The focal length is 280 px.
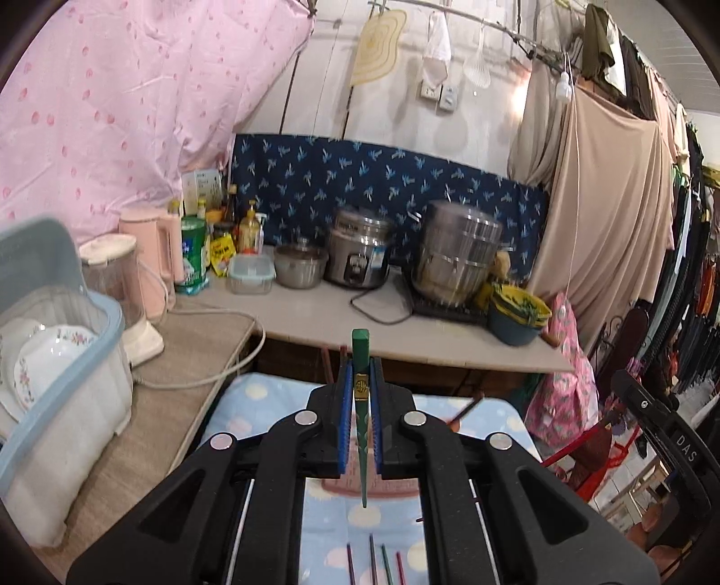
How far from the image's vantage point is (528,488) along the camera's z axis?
1.85 inches

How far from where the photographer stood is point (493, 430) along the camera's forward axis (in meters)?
0.516

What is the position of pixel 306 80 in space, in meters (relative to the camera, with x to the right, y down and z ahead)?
(-0.249, -0.956, 0.970)

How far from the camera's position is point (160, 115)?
49.4 cm

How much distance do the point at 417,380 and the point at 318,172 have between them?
89.0cm

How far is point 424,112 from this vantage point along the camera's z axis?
104.3 centimetres

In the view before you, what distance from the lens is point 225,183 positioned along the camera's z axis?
42.42 inches

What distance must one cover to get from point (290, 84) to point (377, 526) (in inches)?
59.09

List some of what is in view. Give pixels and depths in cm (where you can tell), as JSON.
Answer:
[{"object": "green chopstick", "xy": [361, 432]}, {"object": "blue dotted desk", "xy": [252, 400], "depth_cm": 49.8}]

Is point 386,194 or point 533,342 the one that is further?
point 386,194

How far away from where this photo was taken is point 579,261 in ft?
3.366

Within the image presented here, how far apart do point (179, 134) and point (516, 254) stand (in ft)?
4.599

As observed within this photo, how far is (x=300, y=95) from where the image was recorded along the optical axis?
3.281 feet

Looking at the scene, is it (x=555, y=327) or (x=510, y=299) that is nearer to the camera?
(x=510, y=299)

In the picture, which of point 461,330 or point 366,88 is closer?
point 461,330

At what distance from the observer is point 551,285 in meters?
1.088

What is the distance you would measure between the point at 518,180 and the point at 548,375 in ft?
2.938

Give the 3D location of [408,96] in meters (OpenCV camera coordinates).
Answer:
(0.214, -0.879, 1.012)
